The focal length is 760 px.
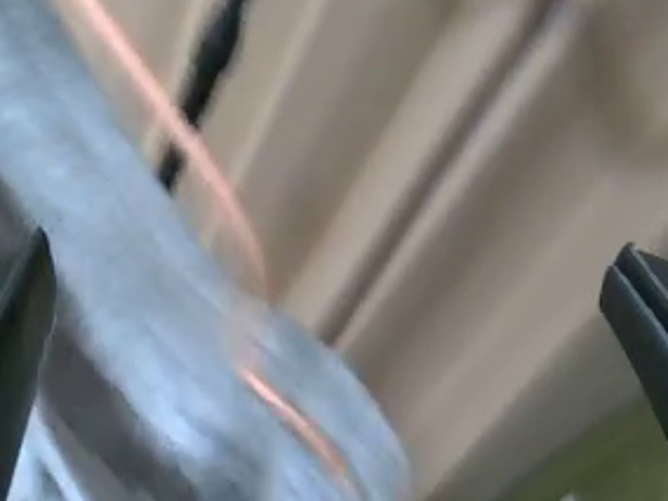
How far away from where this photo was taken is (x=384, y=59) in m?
0.71

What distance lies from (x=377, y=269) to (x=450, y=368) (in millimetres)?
138

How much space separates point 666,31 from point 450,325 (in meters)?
0.34

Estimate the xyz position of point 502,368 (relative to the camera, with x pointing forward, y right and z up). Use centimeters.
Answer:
(78.9, 17.0, -12.1)

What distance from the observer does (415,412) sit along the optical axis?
89.0cm

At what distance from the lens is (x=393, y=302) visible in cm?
84.9

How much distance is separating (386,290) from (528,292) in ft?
0.55

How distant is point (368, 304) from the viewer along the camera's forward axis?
2.884 feet

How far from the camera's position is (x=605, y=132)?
2.109 ft

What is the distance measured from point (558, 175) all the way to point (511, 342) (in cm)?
18.5

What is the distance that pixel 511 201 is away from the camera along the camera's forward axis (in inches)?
27.60

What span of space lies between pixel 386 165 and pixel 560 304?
0.22m

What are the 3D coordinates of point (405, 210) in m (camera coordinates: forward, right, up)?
(0.825, 0.074, 0.041)

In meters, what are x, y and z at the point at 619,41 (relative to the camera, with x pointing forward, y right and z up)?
(0.607, 0.215, 0.157)

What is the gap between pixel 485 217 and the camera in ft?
2.38

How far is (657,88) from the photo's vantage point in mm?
615

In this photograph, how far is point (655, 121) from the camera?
62.6cm

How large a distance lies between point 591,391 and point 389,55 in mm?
370
